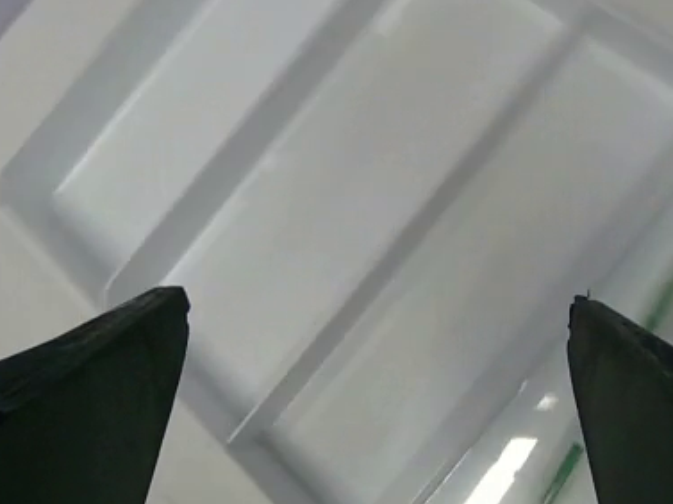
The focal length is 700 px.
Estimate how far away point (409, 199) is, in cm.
35.2
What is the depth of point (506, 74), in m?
0.352
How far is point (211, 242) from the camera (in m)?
0.378
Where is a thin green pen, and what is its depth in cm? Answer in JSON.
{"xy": [670, 292], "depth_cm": 30.9}
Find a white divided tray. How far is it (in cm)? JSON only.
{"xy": [388, 140], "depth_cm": 36.3}
